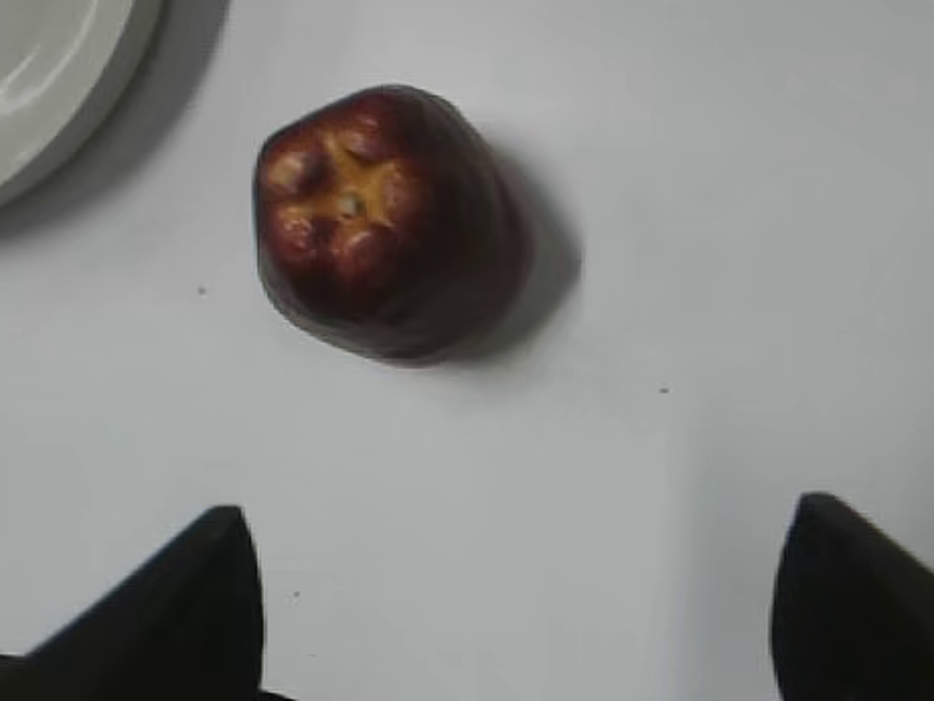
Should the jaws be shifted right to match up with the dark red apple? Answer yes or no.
No.
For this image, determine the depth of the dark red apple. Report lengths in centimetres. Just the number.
23.2
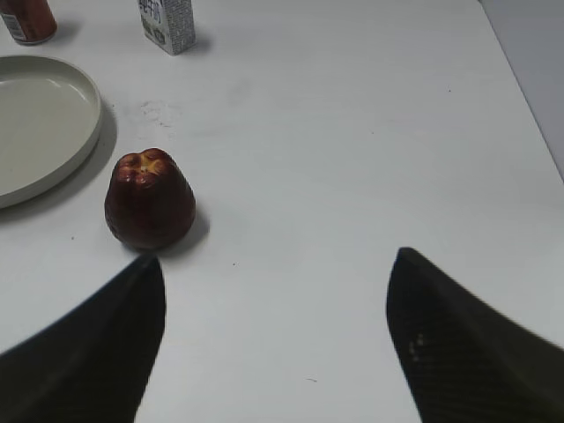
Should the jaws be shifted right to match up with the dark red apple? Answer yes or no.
No.
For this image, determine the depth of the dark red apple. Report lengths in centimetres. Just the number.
33.1
